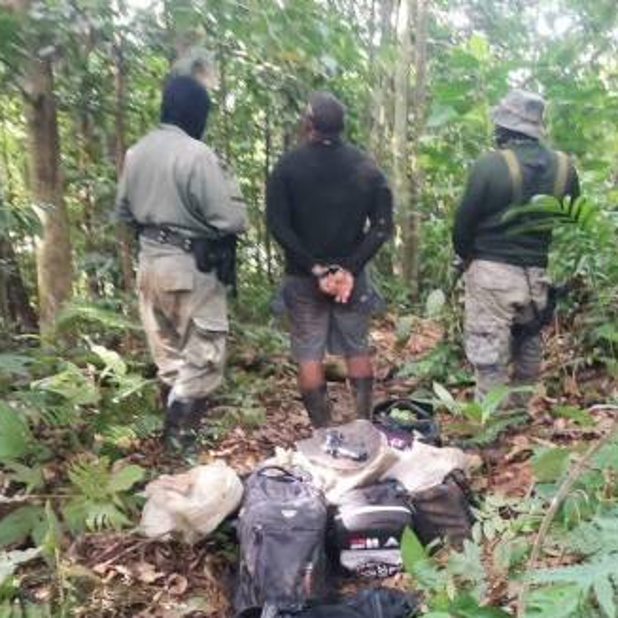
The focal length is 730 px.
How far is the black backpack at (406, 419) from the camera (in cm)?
413.7
